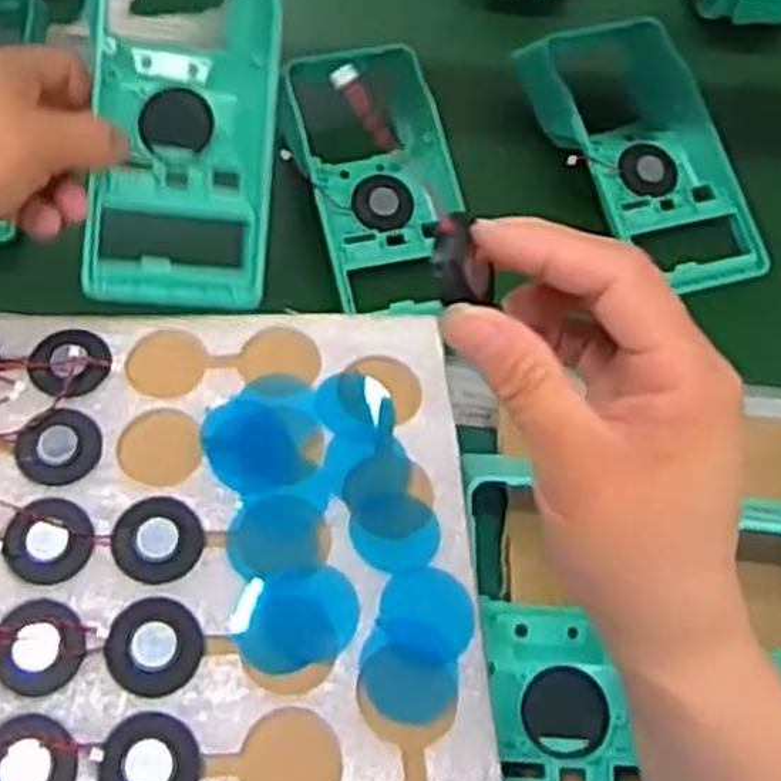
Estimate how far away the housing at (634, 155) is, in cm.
56.8
